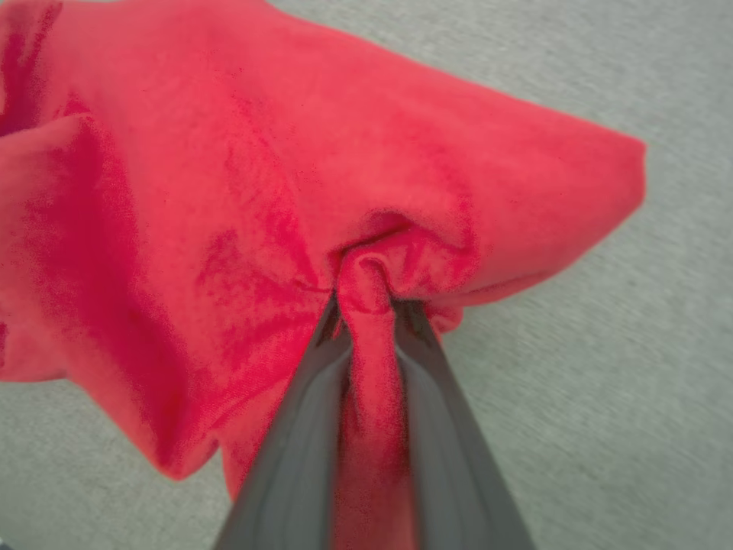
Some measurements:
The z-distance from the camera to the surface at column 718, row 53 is 160mm.
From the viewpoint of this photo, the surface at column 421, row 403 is 67mm away.
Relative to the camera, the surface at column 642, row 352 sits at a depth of 136mm.
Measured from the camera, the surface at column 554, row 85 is 155mm away.
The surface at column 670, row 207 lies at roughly 145mm from the camera.
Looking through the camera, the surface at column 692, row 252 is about 142mm away.
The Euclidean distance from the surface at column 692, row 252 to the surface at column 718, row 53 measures 101mm.
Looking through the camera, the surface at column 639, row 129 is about 151mm away.
